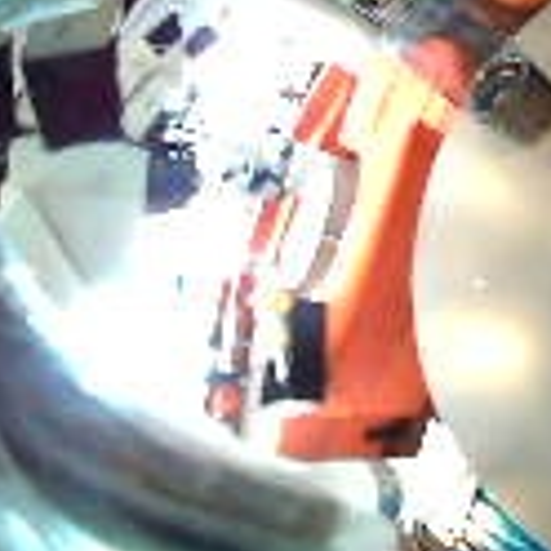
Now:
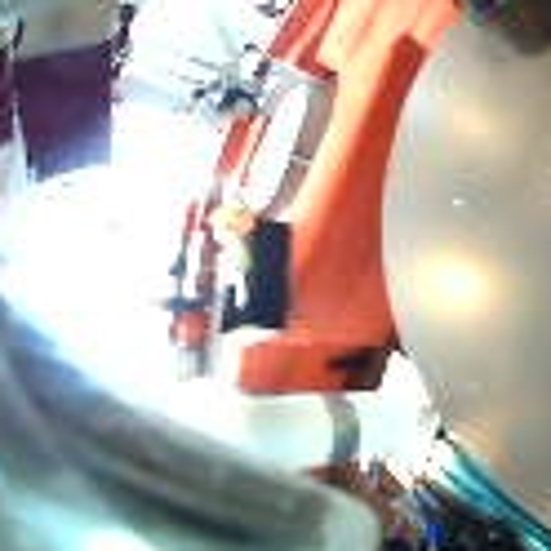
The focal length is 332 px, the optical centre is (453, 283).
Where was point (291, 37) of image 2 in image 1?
[313, 121]
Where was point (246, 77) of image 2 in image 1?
[272, 159]
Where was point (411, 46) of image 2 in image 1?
[424, 129]
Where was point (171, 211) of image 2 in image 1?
[205, 287]
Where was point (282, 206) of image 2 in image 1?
[315, 283]
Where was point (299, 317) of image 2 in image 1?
[337, 390]
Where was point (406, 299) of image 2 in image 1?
[438, 370]
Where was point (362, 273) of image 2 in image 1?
[395, 345]
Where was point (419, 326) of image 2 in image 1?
[453, 394]
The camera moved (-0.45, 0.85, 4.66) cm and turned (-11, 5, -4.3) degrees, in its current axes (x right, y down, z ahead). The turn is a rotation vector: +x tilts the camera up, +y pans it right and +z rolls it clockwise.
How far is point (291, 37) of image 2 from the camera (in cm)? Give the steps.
In image 1: (313, 121)
Lens distortion: too large to triangulate
Estimated depth: about 249.8 cm
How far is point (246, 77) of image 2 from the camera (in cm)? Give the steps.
In image 1: (272, 159)
Lens distortion: too large to triangulate
Estimated depth: about 378.2 cm
